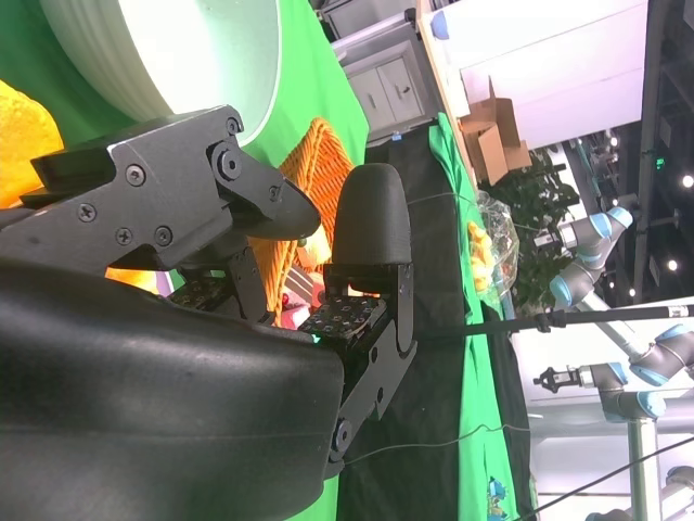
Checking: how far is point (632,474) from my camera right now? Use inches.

45.3 inches

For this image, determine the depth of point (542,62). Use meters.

2.417 meters

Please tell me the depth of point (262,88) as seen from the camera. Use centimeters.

38.6 centimeters

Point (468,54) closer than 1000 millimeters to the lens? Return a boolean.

false

